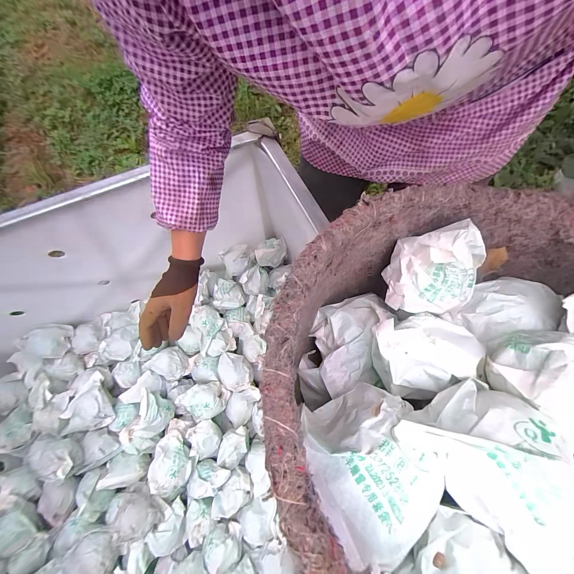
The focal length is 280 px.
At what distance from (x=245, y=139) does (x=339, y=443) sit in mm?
560

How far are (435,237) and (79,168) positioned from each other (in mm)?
1766

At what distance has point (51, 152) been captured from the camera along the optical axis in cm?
146.8

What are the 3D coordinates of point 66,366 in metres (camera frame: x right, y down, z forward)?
(-0.671, 0.242, 0.843)

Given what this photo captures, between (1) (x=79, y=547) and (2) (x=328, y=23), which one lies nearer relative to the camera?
(2) (x=328, y=23)

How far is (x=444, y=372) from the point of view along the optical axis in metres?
0.24

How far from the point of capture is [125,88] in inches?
64.17

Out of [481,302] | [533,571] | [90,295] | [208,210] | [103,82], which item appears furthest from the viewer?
[103,82]

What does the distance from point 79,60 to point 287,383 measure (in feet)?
8.41

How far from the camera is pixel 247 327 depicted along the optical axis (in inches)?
34.42

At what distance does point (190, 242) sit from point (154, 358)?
540mm

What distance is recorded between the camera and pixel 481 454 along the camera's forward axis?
0.18 meters

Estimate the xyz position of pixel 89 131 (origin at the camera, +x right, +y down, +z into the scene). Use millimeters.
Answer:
(-1078, -852, 1517)

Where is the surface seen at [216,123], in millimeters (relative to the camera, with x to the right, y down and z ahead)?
(-98, -227, 384)

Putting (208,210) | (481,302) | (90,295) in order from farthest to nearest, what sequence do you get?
(90,295) > (208,210) > (481,302)

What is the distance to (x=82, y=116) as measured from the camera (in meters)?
1.56

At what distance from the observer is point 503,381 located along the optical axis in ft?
0.78

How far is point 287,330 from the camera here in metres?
0.19

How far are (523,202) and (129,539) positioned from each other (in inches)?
38.70

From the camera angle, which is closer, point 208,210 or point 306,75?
point 306,75

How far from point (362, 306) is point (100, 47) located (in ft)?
8.64

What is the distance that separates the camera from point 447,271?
26.3 cm

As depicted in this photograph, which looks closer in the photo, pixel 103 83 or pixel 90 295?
pixel 90 295
